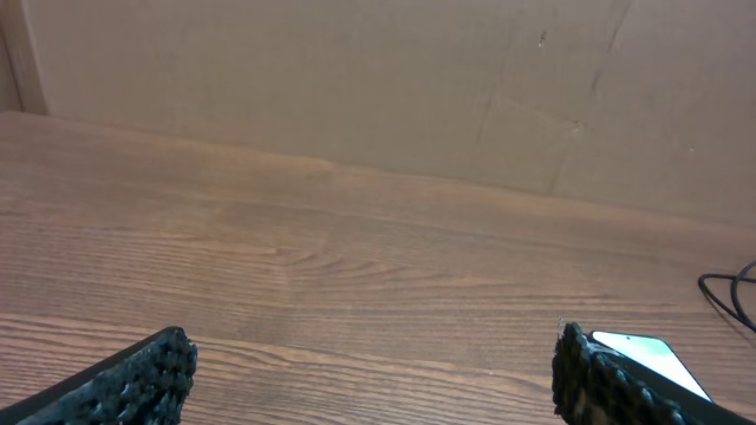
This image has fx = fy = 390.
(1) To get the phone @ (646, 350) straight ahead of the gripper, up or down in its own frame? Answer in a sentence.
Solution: To aim directly at the phone @ (646, 350), the end effector must shift, in its own frame, down.
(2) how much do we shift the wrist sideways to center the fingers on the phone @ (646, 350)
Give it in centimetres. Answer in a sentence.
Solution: Compared with the fingertips, the phone @ (646, 350) sits off to the side by 24 cm right.
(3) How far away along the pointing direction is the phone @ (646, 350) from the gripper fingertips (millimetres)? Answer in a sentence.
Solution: The approach-axis offset between the TCP and the phone @ (646, 350) is 185 mm.
